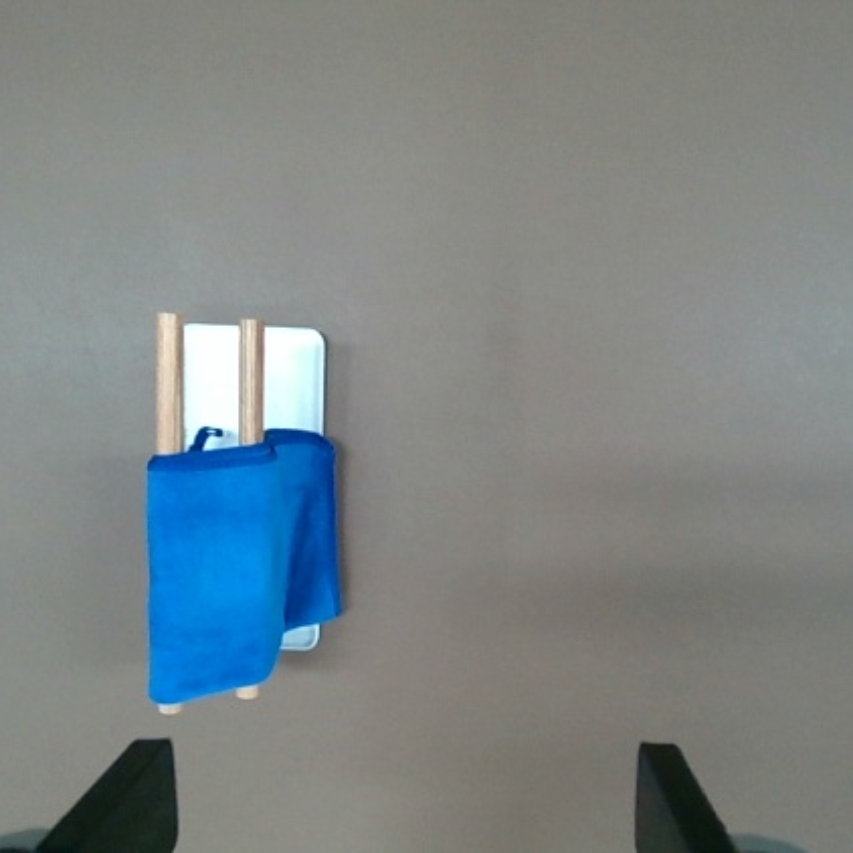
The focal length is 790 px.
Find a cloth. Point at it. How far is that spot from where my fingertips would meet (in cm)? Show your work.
Where the fingertips would meet: pixel (405, 790), depth ≈ 16.4 cm
Cloth: pixel (243, 571), depth ≈ 48.0 cm
Forward = object depth − fingertip depth = 48.0 − 16.4 = 31.6 cm
Right of the fingertips ≈ -11.9 cm
Down from the fingertips ≈ -1.5 cm
Total distance = √(forward² + right² + down²) = √(31.6² + (-11.9)² + (-1.5)²) = 33.8 cm
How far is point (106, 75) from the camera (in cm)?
55.1
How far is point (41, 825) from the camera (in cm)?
61.8
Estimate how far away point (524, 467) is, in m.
0.591
